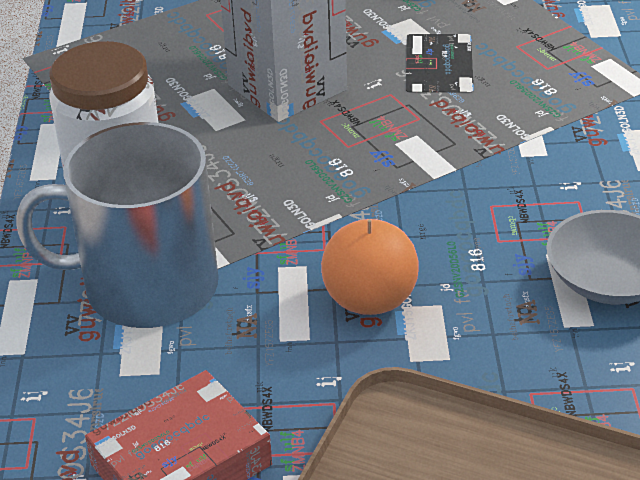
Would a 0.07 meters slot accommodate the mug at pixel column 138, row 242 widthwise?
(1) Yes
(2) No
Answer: 2
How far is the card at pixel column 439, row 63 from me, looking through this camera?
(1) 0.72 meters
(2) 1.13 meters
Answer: 2
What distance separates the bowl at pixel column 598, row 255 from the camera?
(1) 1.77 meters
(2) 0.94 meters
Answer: 2
